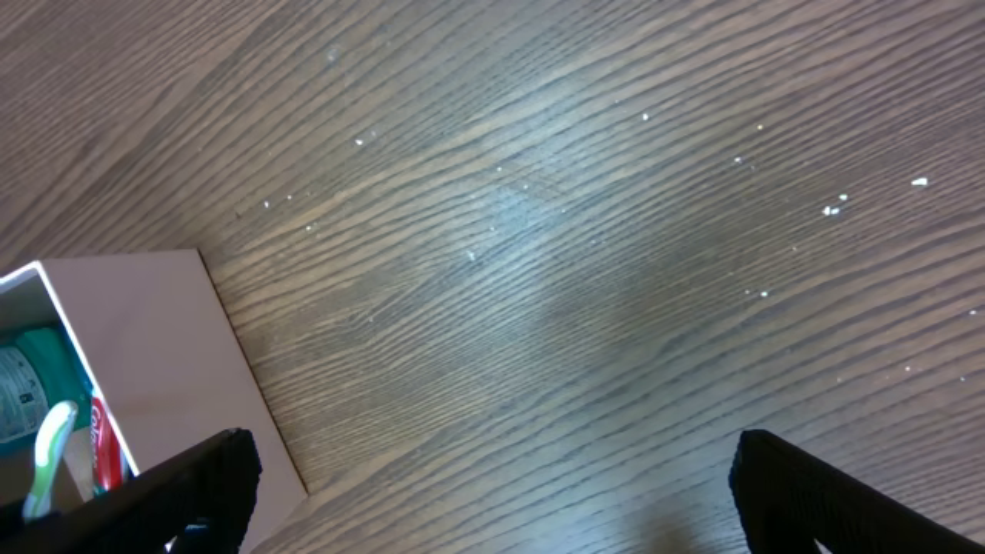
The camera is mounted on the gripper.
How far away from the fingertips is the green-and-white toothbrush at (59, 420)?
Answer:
0.239 metres
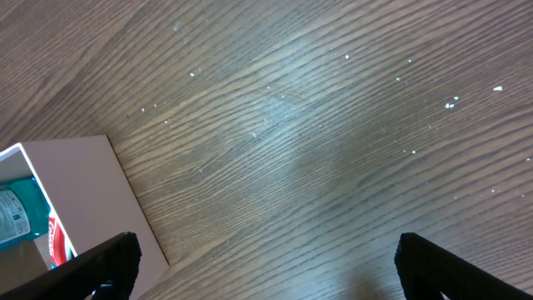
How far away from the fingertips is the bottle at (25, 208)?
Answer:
0.374 metres
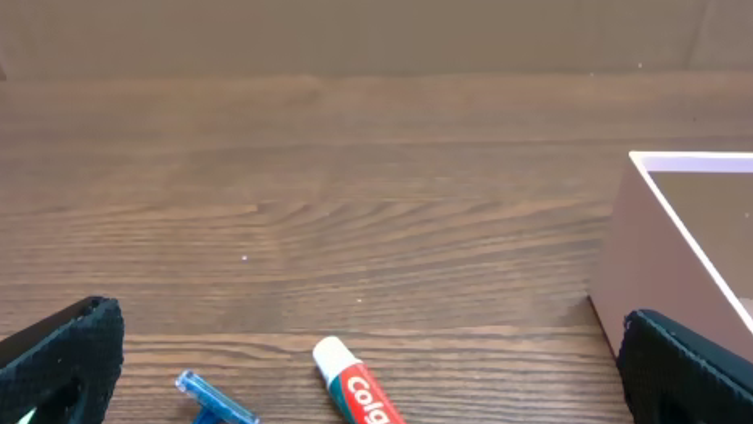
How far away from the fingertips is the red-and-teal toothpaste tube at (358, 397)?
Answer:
0.165 metres
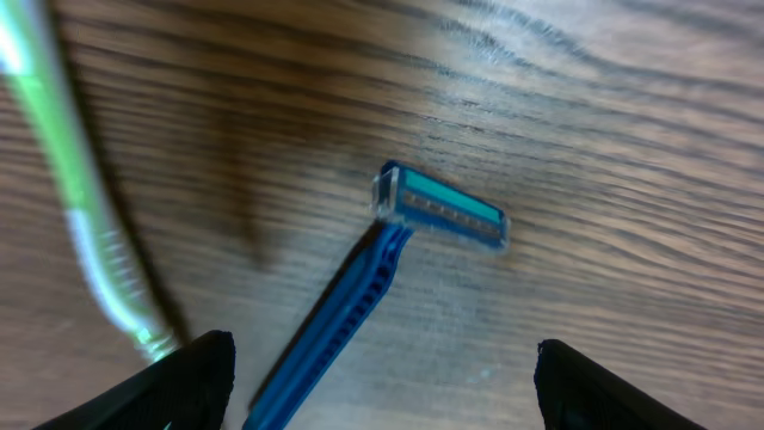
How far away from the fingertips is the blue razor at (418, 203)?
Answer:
0.040 metres
